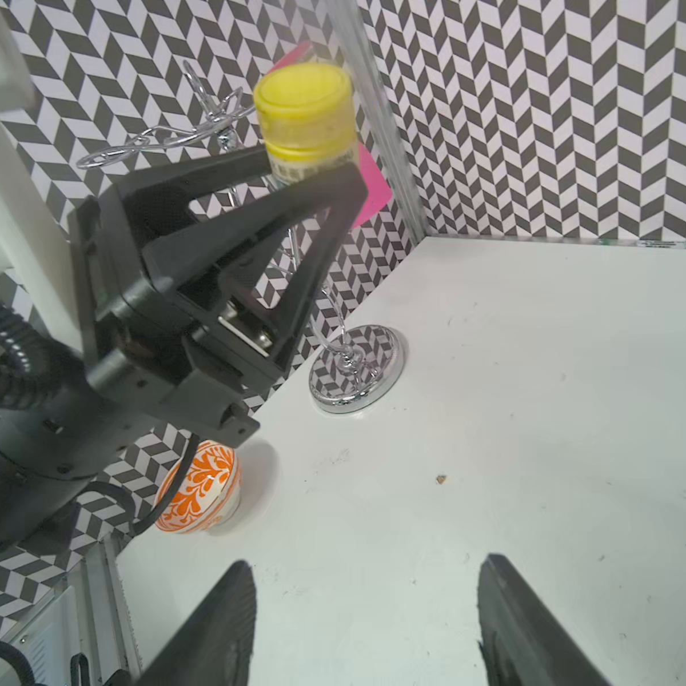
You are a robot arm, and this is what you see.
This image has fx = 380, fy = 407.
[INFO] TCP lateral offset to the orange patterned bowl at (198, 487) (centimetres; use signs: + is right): -18.9
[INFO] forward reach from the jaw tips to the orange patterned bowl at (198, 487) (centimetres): 29.9
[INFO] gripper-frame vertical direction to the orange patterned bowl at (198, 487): down
